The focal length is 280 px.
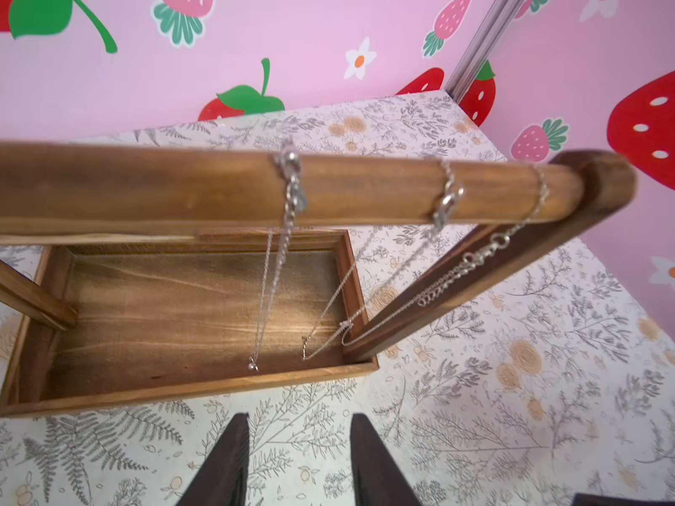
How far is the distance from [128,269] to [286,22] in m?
0.368

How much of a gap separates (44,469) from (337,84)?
586mm

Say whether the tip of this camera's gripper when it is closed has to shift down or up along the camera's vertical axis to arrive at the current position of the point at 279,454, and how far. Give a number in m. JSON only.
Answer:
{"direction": "down", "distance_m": 0.114}

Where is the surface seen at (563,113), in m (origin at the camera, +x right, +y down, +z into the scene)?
(0.378, -0.221, 0.535)

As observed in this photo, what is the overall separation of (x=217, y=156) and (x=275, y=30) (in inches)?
17.05

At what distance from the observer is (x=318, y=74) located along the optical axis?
18.82 inches

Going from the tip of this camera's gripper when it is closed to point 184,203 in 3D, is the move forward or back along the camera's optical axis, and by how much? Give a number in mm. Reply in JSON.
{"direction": "back", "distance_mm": 35}

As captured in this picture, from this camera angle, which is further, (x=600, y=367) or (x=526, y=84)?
(x=526, y=84)

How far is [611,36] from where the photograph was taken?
1.536 feet

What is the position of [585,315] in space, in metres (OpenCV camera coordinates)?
(0.332, 0.080, 0.420)

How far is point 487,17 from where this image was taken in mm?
565

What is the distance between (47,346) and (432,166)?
32.6 cm

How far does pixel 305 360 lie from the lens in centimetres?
28.1

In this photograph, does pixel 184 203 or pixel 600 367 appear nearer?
pixel 184 203

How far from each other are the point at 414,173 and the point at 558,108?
0.620 metres

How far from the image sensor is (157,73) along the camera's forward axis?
0.351 metres

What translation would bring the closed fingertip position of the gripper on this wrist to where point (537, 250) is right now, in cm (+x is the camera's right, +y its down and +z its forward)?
(8.3, -5.4, 2.0)

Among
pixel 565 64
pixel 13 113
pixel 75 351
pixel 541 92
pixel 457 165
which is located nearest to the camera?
pixel 457 165

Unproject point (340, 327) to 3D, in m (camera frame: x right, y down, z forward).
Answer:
(0.001, 0.075, 0.302)

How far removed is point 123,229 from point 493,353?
388mm

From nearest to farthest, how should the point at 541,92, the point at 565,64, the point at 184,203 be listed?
the point at 184,203 → the point at 565,64 → the point at 541,92

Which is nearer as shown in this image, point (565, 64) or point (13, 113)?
point (13, 113)

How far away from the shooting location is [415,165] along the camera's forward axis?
3.00 inches

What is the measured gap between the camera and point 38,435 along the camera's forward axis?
0.197 meters

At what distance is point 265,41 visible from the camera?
1.302 ft

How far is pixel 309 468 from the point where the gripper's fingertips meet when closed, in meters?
0.195

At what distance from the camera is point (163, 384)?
9.26 inches
